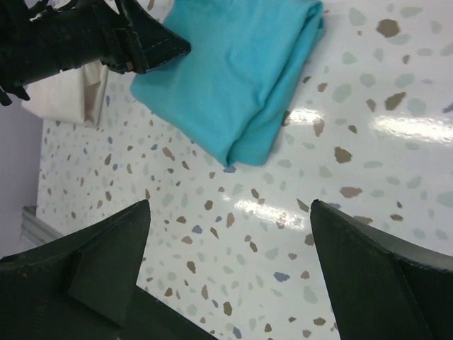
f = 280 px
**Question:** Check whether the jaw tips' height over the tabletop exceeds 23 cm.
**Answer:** no

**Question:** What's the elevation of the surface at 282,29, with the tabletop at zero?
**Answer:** about 3.4 cm

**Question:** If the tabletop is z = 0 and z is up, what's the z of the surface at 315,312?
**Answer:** about 0.0 cm

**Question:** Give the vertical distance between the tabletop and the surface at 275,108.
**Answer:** about 2.0 cm

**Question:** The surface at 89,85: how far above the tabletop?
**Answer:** about 2.1 cm

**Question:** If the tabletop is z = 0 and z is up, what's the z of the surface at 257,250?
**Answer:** about 0.0 cm

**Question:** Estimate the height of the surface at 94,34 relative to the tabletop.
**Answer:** about 13.2 cm

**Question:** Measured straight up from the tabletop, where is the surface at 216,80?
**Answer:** about 3.5 cm

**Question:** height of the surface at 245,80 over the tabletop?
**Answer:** about 3.2 cm

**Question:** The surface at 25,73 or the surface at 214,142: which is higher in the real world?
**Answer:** the surface at 25,73

